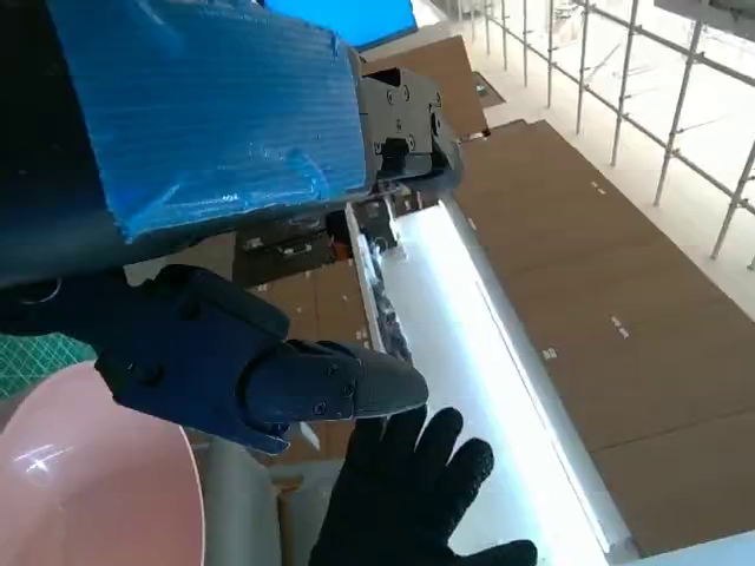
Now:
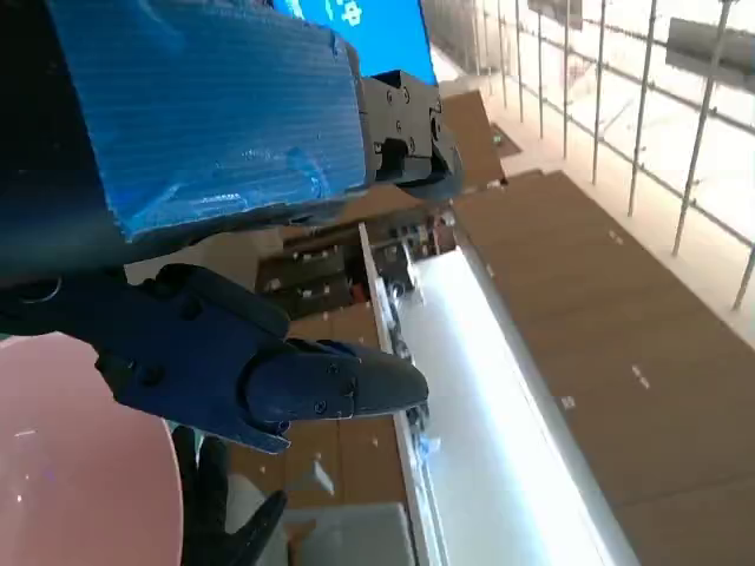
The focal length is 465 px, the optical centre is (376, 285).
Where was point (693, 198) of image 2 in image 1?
[676, 147]
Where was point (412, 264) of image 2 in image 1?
[394, 220]
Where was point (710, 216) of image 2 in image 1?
[693, 165]
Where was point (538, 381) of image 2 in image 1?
[520, 334]
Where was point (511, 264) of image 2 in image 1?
[494, 218]
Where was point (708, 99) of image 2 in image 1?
[696, 43]
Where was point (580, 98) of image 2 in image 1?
[566, 44]
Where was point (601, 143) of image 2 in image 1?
[585, 91]
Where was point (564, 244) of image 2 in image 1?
[547, 197]
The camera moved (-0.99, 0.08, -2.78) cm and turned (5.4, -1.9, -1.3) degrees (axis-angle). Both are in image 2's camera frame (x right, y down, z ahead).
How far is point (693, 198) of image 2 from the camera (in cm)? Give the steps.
In image 1: (676, 147)
Lens distortion: small
Corrected for the turn = (676, 147) rotated by (-5.4, 1.9, 1.3) degrees = (694, 198)
Shift in x = 694 − 693 = 1 px, too small to triangulate
Depth ≈ 313.3 cm
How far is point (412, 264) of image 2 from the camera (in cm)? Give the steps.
In image 1: (394, 220)
Lens distortion: small
Corrected for the turn = (394, 220) rotated by (-5.4, 1.9, 1.3) degrees = (410, 265)
Shift in x = 410 − 412 = -2 px, too small to triangulate
Depth ≈ 372.3 cm
